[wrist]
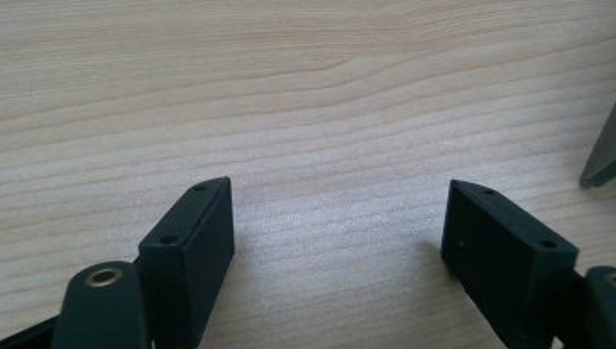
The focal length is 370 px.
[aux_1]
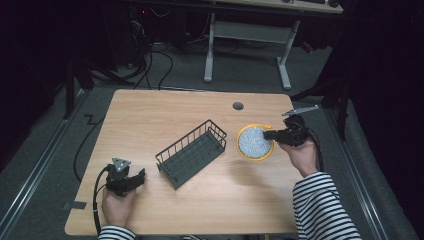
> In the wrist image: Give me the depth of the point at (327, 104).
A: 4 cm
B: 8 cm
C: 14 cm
C: 14 cm
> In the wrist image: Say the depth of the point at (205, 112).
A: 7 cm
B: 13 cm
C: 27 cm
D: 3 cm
B: 13 cm
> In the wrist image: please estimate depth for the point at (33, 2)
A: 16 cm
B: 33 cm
A: 16 cm
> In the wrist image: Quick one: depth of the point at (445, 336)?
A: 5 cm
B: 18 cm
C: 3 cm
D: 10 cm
D: 10 cm
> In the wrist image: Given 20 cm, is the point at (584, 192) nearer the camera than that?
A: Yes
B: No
A: Yes
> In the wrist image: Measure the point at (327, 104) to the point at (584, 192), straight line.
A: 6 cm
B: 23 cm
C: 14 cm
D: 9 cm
D: 9 cm
